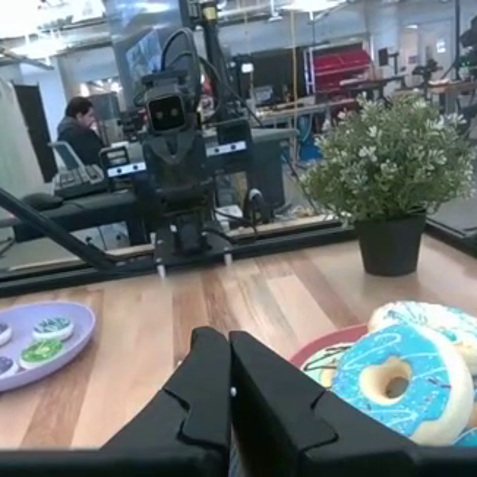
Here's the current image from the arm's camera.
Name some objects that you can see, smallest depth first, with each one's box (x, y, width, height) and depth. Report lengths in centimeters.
blue frosted donut: [332, 323, 142, 123], 28.0 cm
green frosted cookie: [20, 339, 43, 25], 51.7 cm
potted plant: [301, 95, 175, 182], 52.2 cm
white frosted donut: [34, 316, 39, 25], 57.5 cm

